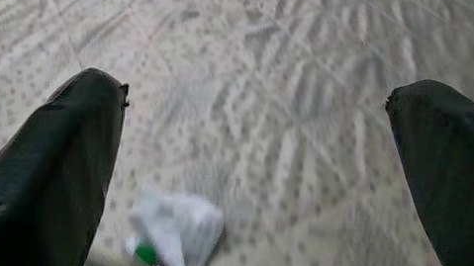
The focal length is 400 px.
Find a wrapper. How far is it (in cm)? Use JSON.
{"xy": [170, 238], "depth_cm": 29.5}
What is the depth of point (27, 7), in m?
0.579
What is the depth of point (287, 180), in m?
0.394
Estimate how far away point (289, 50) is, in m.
0.557
